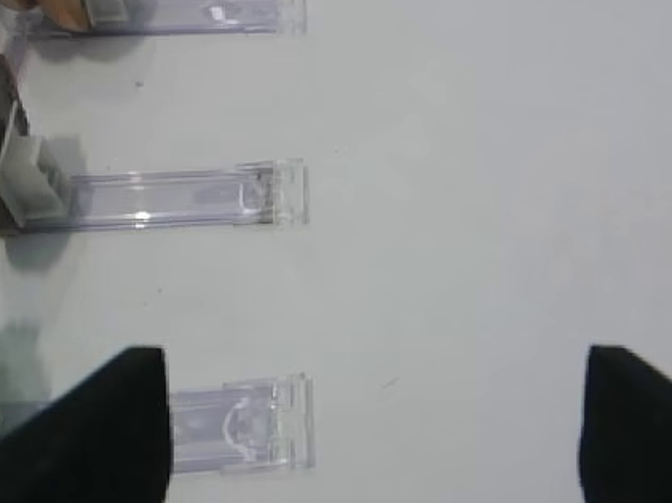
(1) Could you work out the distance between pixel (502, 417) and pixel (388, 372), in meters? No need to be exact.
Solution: Somewhere around 0.05 m.
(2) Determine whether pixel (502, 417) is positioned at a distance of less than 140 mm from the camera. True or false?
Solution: false
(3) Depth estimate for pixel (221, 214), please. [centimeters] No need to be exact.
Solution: Estimated at 37 cm.
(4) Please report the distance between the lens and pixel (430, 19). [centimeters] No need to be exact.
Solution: Close to 46 cm.
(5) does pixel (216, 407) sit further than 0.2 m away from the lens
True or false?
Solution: true
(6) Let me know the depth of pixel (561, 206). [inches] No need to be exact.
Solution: I'd say 15 in.
